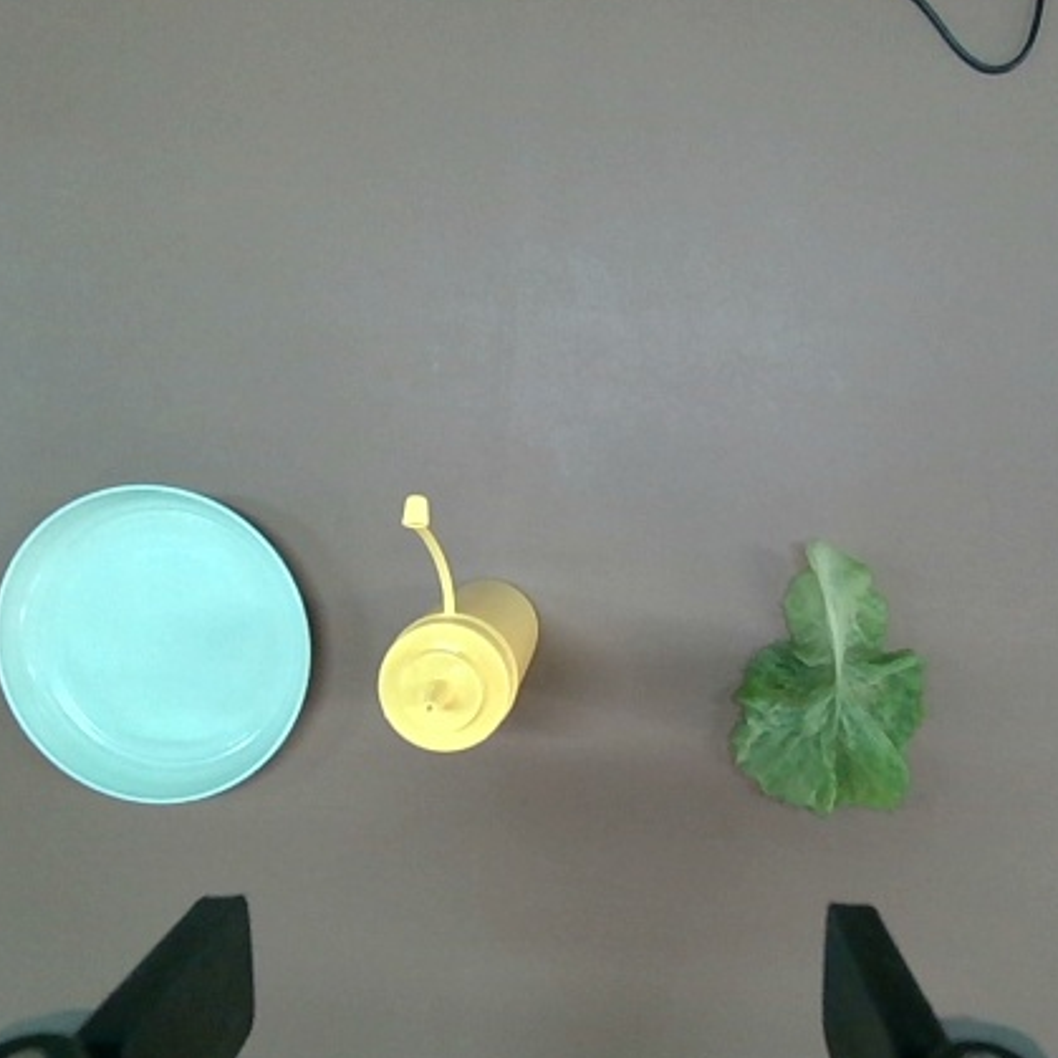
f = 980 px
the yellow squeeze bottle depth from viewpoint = 44.6 cm.
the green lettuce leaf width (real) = 10.7 cm.
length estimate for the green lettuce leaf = 15.7 cm.
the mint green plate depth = 61.3 cm.
